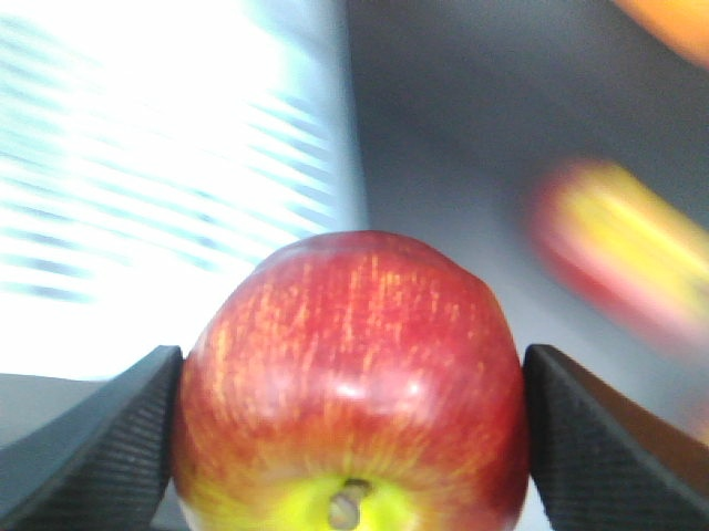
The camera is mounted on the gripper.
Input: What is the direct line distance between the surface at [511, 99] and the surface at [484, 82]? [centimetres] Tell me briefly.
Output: Estimated: 2.3 centimetres.
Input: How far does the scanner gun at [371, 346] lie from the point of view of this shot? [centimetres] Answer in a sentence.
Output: The camera can't see the scanner gun from here.
